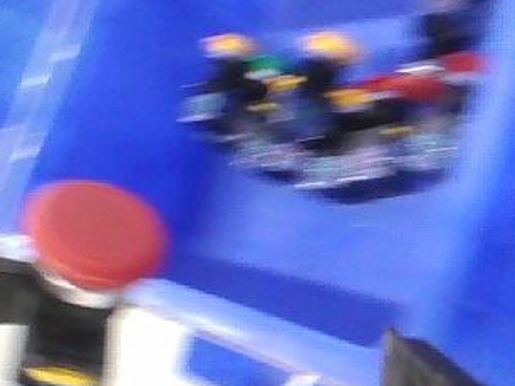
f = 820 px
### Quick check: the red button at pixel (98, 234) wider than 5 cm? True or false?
False.

